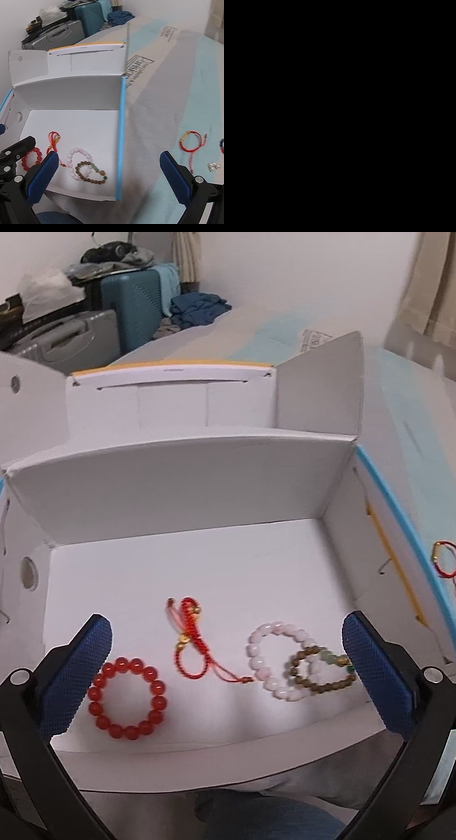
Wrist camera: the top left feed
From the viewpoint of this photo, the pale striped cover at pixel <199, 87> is 0.392 metres away.
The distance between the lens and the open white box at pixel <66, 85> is 0.290 metres.
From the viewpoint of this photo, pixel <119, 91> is 0.294 metres away.
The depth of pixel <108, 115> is 0.343 metres.
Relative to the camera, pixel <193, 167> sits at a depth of 0.229 metres.
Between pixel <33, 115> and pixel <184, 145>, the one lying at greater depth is pixel <33, 115>.
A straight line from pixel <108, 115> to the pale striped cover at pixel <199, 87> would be 0.365 metres long.
